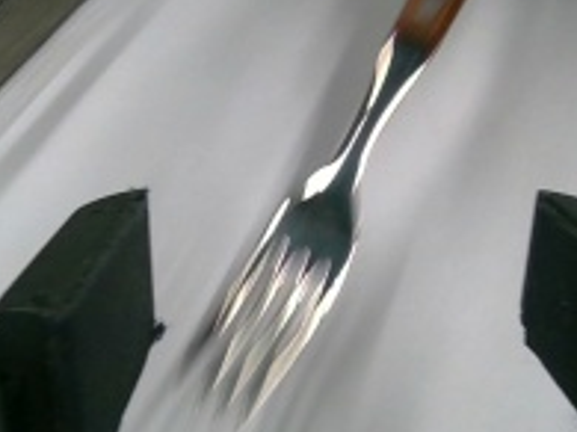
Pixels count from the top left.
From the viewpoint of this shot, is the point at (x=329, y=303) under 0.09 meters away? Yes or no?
No
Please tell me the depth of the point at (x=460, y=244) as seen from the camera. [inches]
Somewhere near 8 inches.
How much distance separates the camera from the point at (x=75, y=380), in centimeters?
I'd estimate 7 centimeters.
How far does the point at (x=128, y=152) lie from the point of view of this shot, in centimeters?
It's about 22 centimeters away.
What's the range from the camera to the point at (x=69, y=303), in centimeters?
Somewhere near 7 centimeters.
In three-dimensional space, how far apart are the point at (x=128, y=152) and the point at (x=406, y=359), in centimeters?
I get 12 centimeters.
